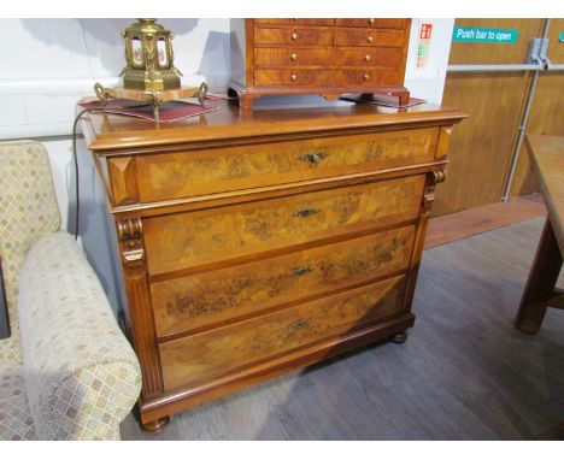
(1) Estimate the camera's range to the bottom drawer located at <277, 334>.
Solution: Measured from the camera, the bottom drawer located at <277, 334> is 205 cm away.
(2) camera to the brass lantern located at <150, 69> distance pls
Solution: The brass lantern located at <150, 69> sits 175 cm from the camera.
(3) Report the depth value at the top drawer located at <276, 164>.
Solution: The depth of the top drawer located at <276, 164> is 174 cm.
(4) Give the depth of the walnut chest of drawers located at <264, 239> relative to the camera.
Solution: Relative to the camera, the walnut chest of drawers located at <264, 239> sits at a depth of 185 cm.
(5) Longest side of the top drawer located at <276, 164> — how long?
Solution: From one end to the other, the top drawer located at <276, 164> is roughly 92 cm.
